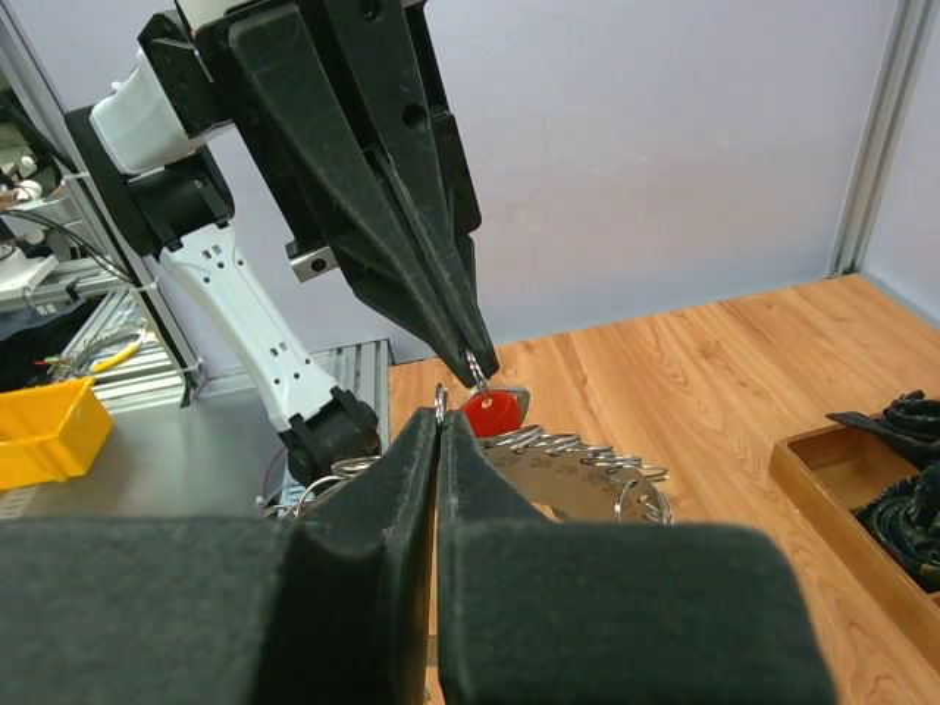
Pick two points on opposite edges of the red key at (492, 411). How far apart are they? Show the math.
True size ≈ 1.3 cm
Opposite edges: (487, 393), (499, 434)
Size in pixels = √((499 - 487)² + (434 - 393)²) = 43 px
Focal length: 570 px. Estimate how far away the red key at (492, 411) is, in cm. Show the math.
Distance from the camera = focal length · true size / size in pixels = 570 · 1.3 / 43 = 17.2 cm
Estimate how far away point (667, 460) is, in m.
0.62
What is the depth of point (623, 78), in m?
0.70
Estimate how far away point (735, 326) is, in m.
0.79
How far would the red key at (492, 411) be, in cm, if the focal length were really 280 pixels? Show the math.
Distance from the camera = focal length · true size / size in pixels = 280 · 1.3 / 43 = 8.5 cm
